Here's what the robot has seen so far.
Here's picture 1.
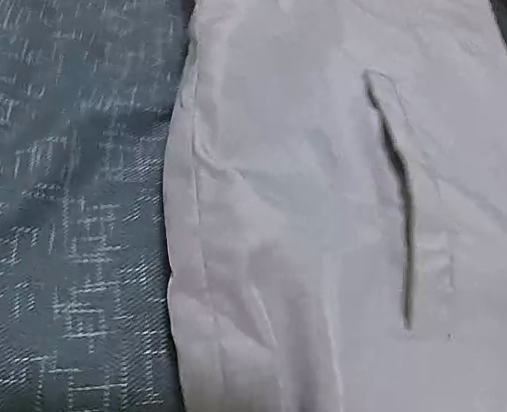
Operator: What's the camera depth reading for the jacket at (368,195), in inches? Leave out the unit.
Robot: 6.2
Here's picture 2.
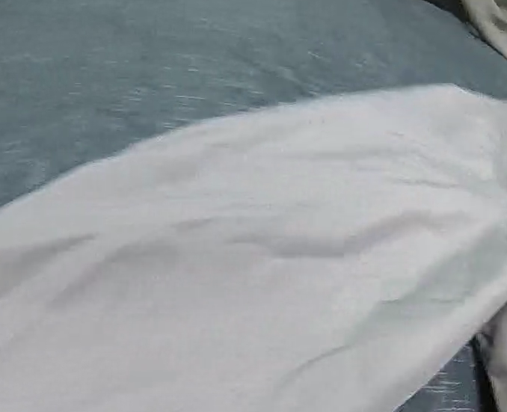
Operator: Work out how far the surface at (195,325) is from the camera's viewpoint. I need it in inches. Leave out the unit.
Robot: 6.6
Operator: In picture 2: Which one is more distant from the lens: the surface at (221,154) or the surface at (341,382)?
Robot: surface at (221,154)
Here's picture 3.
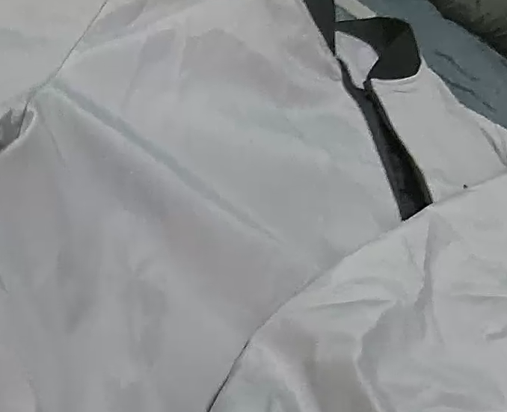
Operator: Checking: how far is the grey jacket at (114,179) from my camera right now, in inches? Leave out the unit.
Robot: 6.7
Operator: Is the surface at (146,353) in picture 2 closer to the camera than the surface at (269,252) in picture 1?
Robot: no
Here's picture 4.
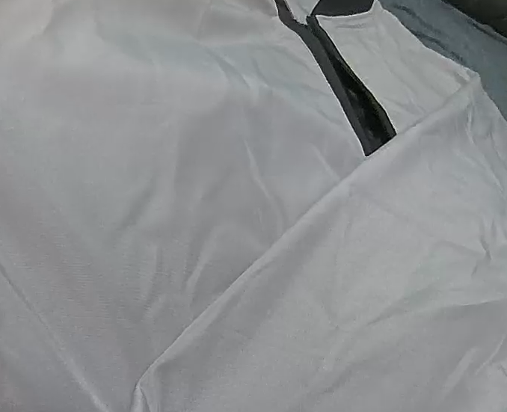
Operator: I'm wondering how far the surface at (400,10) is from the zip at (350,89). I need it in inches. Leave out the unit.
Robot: 15.3
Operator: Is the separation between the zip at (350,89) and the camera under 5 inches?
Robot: no
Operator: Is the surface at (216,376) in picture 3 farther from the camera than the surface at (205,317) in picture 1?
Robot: yes
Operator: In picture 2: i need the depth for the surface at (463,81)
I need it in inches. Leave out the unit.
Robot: 16.9
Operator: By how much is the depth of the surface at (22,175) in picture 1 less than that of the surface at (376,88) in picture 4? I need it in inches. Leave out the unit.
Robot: 6.6
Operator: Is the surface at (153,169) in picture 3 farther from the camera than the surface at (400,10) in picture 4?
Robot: no
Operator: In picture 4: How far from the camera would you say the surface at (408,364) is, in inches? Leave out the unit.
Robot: 5.8
